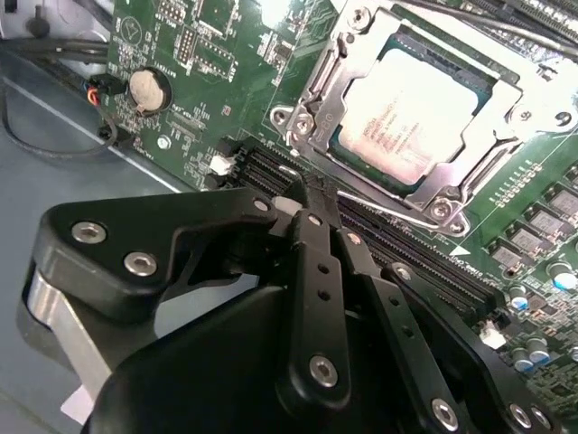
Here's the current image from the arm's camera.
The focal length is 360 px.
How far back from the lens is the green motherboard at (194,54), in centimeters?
I'd say 17 centimeters.
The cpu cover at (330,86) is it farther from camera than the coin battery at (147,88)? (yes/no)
no
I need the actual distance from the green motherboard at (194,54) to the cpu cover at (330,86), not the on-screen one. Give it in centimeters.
Close to 7 centimeters.
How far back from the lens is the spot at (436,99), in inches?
Somewhere near 5 inches.
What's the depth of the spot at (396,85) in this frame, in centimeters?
It's roughly 13 centimeters from the lens.
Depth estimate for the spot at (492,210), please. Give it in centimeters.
Depth: 15 centimeters.
